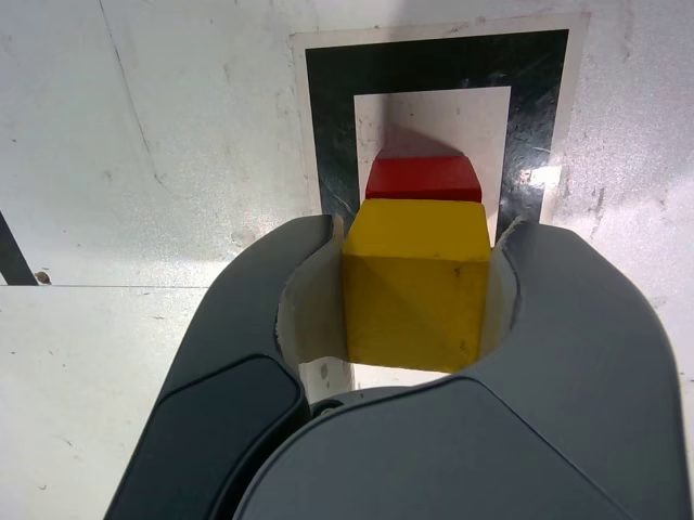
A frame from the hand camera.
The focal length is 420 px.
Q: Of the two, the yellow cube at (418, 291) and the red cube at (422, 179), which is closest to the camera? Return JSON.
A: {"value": "yellow cube"}
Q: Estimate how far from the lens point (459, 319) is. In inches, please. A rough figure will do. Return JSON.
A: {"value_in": 4}
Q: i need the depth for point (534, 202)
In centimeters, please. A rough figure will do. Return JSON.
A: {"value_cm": 18}
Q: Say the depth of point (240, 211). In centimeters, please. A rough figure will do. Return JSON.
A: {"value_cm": 20}
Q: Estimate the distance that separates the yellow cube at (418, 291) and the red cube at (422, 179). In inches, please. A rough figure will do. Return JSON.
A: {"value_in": 2}
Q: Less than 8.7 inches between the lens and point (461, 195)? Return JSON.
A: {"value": true}
